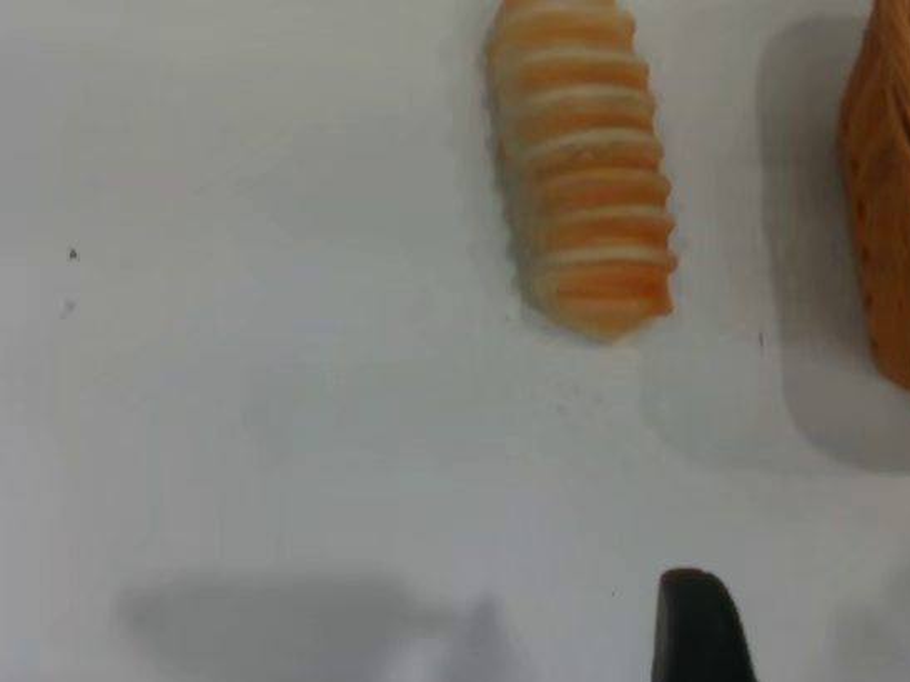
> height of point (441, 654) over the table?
about 0.0 cm
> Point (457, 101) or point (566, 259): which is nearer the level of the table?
point (457, 101)
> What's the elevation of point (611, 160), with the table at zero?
about 4.2 cm
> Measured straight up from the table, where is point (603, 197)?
about 4.3 cm
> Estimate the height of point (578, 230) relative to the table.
about 4.2 cm
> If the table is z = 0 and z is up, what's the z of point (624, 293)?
about 3.9 cm
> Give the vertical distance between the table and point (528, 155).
about 3.1 cm
